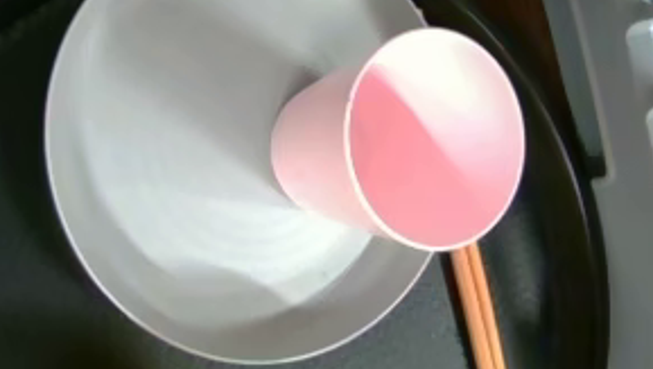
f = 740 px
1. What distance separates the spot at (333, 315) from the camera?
13.1 inches
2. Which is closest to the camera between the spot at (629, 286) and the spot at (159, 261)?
the spot at (159, 261)
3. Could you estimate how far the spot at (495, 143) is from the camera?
10.9 inches
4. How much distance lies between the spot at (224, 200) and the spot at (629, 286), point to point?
8.4 inches
